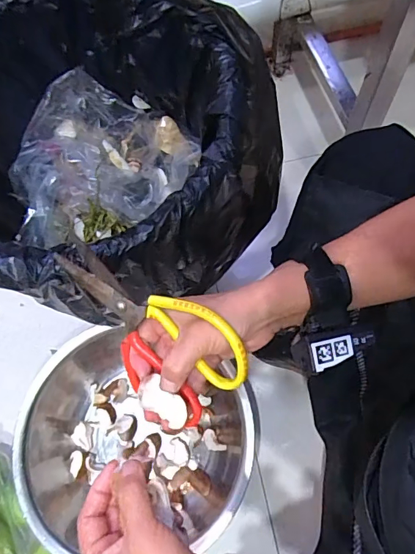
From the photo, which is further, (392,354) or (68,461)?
(68,461)

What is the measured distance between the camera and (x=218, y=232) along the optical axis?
0.581 meters

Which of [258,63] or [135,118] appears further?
[135,118]

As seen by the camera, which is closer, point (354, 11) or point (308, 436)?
point (308, 436)

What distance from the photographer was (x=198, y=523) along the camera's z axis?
721mm

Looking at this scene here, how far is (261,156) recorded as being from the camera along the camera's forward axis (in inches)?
20.62

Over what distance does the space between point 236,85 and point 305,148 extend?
0.567m

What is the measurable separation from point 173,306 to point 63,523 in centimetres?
56.4

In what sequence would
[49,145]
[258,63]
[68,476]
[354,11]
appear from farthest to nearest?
1. [354,11]
2. [68,476]
3. [49,145]
4. [258,63]

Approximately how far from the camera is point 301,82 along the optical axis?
1.056m

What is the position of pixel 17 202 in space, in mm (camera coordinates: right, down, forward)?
(-318, -127, 713)

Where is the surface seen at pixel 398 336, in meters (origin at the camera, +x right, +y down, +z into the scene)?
(0.192, 0.059, 0.439)

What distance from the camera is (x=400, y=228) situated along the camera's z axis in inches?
13.58

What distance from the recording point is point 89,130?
701 mm

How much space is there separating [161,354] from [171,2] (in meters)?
0.421

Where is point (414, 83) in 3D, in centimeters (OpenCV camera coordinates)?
(55.1, -51.6, 110.9)

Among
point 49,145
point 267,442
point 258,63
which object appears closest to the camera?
point 258,63

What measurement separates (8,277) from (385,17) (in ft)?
3.897

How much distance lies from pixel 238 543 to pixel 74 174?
646 millimetres

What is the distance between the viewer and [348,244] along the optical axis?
0.360 metres

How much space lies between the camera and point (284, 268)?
1.185 feet

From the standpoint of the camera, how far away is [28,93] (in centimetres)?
66.5

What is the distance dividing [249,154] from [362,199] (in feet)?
0.558
